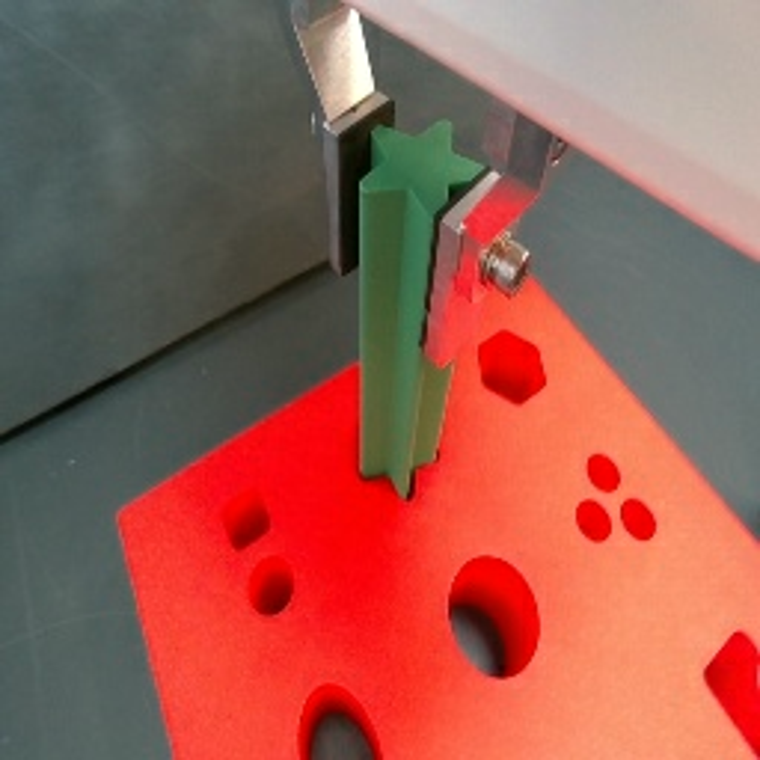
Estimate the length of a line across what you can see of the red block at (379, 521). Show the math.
Physical size ~ 26.6 cm
Opposite edges: (120, 521), (737, 521)
Size in pixels = 737 - 120 = 617 px
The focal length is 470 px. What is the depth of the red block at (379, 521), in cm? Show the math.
Distance from the camera = focal length * physical size / size in pixels = 470 * 26.6 / 617 = 20.3 cm
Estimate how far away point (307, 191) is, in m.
0.310
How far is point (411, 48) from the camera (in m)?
0.328
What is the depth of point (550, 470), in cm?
21.0
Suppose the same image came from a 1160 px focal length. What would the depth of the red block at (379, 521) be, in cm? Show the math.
Distance from the camera = focal length * physical size / size in pixels = 1160 * 26.6 / 617 = 50.0 cm
